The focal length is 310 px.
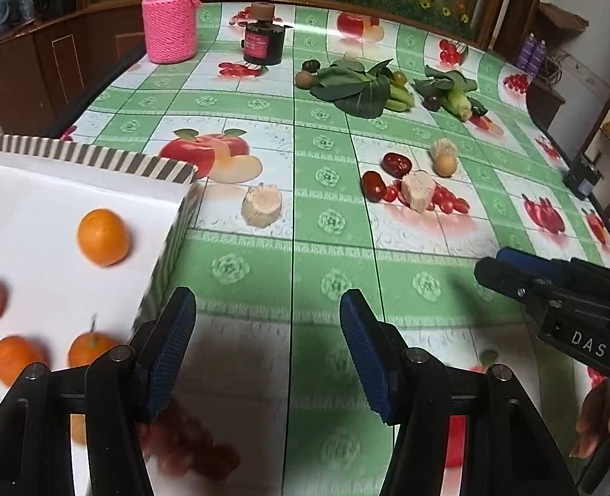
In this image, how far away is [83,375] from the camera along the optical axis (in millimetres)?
63

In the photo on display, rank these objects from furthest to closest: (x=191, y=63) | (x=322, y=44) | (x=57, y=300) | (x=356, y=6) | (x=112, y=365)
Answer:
(x=356, y=6) > (x=322, y=44) > (x=191, y=63) > (x=57, y=300) > (x=112, y=365)

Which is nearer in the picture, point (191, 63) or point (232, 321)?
point (232, 321)

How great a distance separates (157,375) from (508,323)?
0.238 meters

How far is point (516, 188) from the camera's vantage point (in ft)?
1.034

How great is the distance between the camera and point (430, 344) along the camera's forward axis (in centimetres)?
17.9

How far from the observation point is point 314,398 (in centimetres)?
14.8

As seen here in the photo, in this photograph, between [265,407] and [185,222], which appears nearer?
[265,407]

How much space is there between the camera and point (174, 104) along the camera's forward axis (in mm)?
285

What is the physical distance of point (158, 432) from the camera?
0.396ft

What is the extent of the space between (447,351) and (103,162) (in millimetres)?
267

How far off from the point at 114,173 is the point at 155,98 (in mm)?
159

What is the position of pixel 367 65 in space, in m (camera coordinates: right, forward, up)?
(0.114, 0.441, 0.299)

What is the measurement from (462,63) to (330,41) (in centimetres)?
28.1

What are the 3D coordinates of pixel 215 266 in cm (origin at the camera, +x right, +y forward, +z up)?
(-5.5, 18.5, -1.2)

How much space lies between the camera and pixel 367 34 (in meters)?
0.457

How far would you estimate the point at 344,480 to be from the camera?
12.4 centimetres

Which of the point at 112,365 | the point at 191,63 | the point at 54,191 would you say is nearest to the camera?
the point at 112,365

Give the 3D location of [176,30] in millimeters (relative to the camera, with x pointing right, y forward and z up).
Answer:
(-165, 308, 290)

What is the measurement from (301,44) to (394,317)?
47.6 cm

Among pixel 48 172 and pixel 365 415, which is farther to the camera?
pixel 48 172

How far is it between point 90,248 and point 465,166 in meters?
0.361

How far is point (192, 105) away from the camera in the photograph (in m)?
0.286
